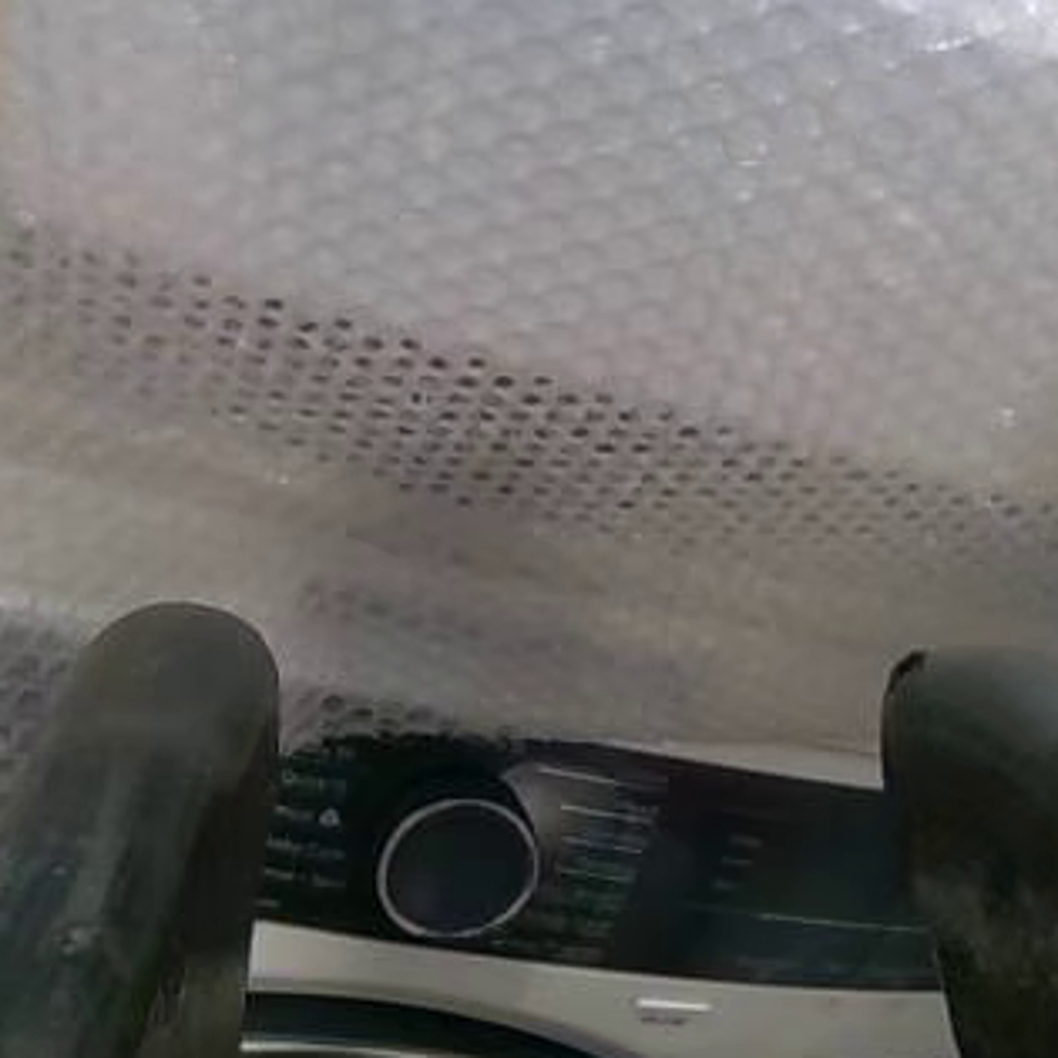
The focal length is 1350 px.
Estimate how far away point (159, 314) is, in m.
0.27
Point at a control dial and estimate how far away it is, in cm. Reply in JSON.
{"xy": [458, 858], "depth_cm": 40.3}
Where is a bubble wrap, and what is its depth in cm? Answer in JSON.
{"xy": [649, 236], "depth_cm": 26.3}
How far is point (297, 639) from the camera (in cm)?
35.3
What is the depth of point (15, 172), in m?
0.25
